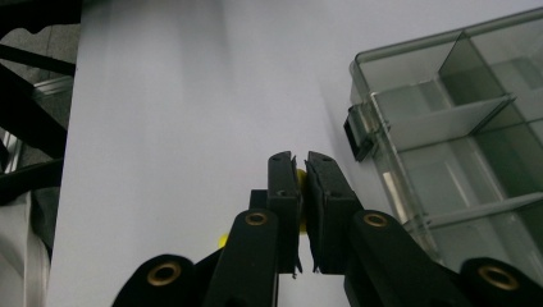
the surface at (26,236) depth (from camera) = 11.4 inches
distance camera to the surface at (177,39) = 10.0 inches
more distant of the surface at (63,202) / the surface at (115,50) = the surface at (115,50)
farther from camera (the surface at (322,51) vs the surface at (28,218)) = the surface at (28,218)
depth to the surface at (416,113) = 7.3 inches
